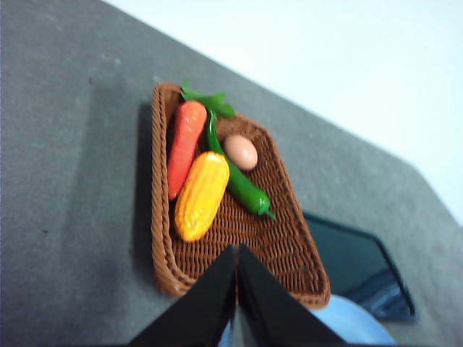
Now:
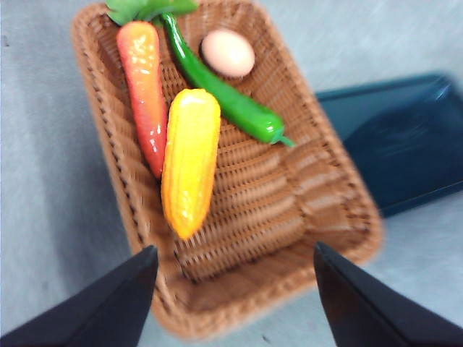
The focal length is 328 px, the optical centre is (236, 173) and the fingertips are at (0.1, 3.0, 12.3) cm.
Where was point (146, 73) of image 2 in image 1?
[191, 132]
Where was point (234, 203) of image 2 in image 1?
[219, 243]
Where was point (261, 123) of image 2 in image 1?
[254, 195]
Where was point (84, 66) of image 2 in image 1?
[157, 107]
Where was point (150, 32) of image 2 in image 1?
[203, 112]
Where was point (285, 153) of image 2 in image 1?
[264, 227]
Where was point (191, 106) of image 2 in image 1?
[212, 161]
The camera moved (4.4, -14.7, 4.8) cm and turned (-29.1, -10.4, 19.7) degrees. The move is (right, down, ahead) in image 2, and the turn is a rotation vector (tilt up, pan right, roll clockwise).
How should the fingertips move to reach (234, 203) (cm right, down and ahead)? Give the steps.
Same point in image 1: (219, 243)
Lens distortion: small
Without the rotation = (219, 243) rotated by (29.1, 10.4, -19.7) degrees = (275, 66)
Disparity in y = 66 - 203 = -137 px
Pixels from centre = 66 - 173 = -107 px
Depth = (focal length · move down - pixels from centre · move ahead) / disparity = (328 · (-14.7) - (-107) · 4.8) / (-137) = (-4821.6 - (-513.6)) / (-137) = -4308 / (-137) = 31.4 cm
Right of the camera = (x - centre x) · depth / focal length = (234 - 236) · 31.4 / 328 = -0.2 cm
Down from the camera = (y - centre y) · depth / focal length = (203 - 173) · 31.4 / 328 = 2.9 cm
From the fingertips = (right, down, depth) - fingertips = (-0.2, 2.9, 31.4) - (0.1, 3.0, 12.3) = (-0.3, -0.1, 19.1) cm
Between the fingers? no
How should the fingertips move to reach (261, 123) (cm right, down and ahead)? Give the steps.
Same point in image 1: (254, 195)
Lens distortion: small
Without the rotation = (254, 195) rotated by (29.1, 10.4, -19.7) degrees = (296, -1)
Disparity in y = -1 - 123 = -124 px
Pixels from centre = -1 - 173 = -174 px
Depth = (focal length · move down - pixels from centre · move ahead) / disparity = (328 · (-14.7) - (-174) · 4.8) / (-124) = (-4821.6 - (-835.2)) / (-124) = -3986.4 / (-124) = 32.1 cm
Right of the camera = (x - centre x) · depth / focal length = (261 - 236) · 32.1 / 328 = 2.4 cm
Down from the camera = (y - centre y) · depth / focal length = (123 - 173) · 32.1 / 328 = -4.9 cm
From the fingertips = (right, down, depth) - fingertips = (2.4, -4.9, 32.1) - (0.1, 3.0, 12.3) = (2.3, -7.9, 19.8) cm
Between the fingers? no
